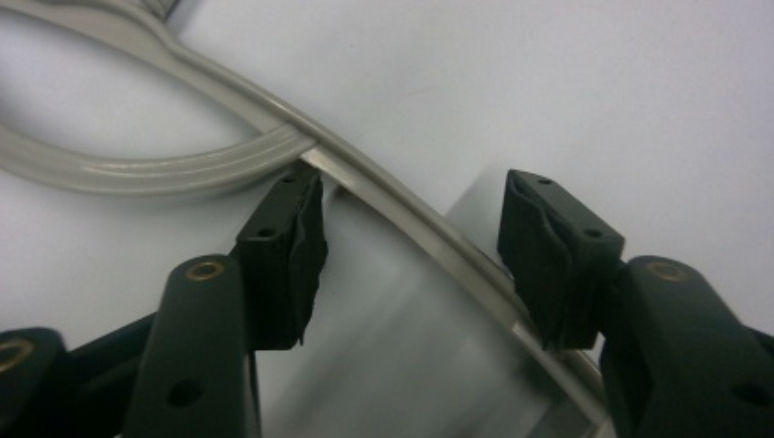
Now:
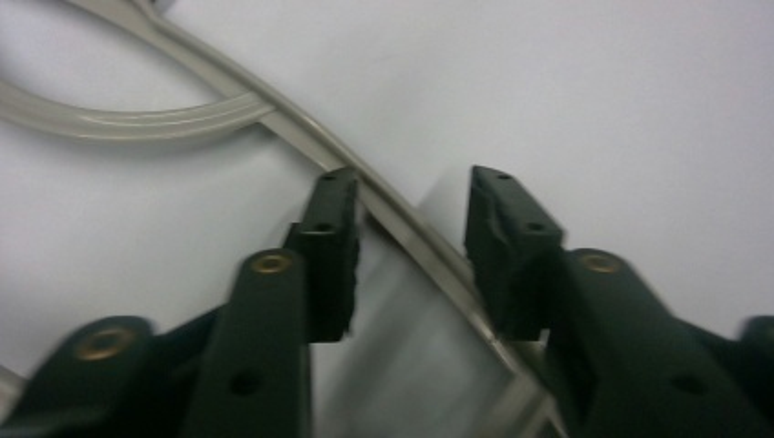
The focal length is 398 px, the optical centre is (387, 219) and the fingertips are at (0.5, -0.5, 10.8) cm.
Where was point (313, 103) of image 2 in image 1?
[344, 126]
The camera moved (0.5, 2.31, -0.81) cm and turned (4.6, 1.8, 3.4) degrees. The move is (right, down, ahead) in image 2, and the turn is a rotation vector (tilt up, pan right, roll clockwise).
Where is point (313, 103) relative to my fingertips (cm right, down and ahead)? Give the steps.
Match in image 1: (344, 126)
Lens distortion: small
Without the rotation = (344, 126) rotated by (-4.6, -1.8, -3.4) degrees = (328, 162)
Disparity in y = 162 - 103 = 59 px
Pixels from centre = 162 - 219 = -57 px
Depth = (focal length * move down - pixels from centre * move ahead) / disparity = (398 * 2.31 - (-57) * (-0.81)) / 59 = (919.38 - 46.17) / 59 = 873.21 / 59 = 14.8 cm
Right of the camera = (x - centre x) * depth / focal length = (313 - 387) * 14.8 / 398 = -2.8 cm
Down from the camera = (y - centre y) * depth / focal length = (103 - 219) * 14.8 / 398 = -4.3 cm
From the fingertips = (right, down, depth) - fingertips = (-2.8, -4.3, 14.8) - (0.5, -0.5, 10.8) = (-3.3, -3.8, 4.0) cm
Between the fingers? no
